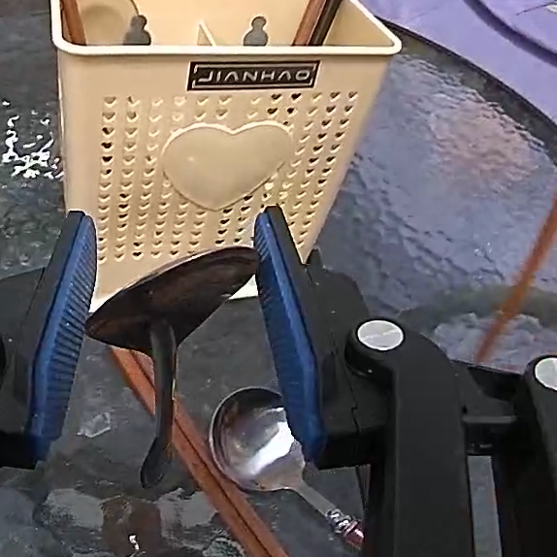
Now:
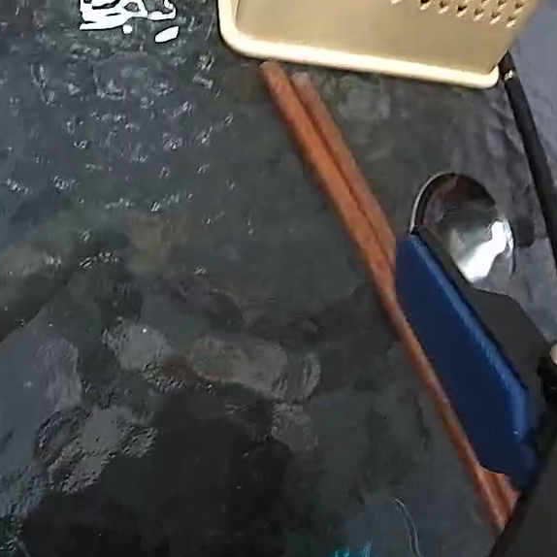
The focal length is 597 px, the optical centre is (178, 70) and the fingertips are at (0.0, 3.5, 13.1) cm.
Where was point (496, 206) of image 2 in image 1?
[283, 405]
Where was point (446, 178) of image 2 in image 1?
[237, 394]
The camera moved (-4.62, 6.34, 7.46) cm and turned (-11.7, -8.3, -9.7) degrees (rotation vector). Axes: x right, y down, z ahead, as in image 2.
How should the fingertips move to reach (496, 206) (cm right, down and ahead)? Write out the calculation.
Match in image 1: (283, 405)
Lens distortion: too large to triangulate
Depth by eye ~ 17.4 cm
Right of the camera ~ 10.5 cm
Down from the camera ~ 4.5 cm
Offset = (right, down, depth) - fingertips = (10.5, 4.5, 17.4) - (0.0, 3.5, 13.1) = (10.5, 1.0, 4.3) cm
Between the fingers? no
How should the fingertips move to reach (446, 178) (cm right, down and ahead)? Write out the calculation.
Match in image 1: (237, 394)
Lens distortion: too large to triangulate
Depth by eye ~ 17.7 cm
Right of the camera ~ 8.7 cm
Down from the camera ~ 3.5 cm
Offset = (right, down, depth) - fingertips = (8.7, 3.5, 17.7) - (0.0, 3.5, 13.1) = (8.7, 0.0, 4.6) cm
Between the fingers? no
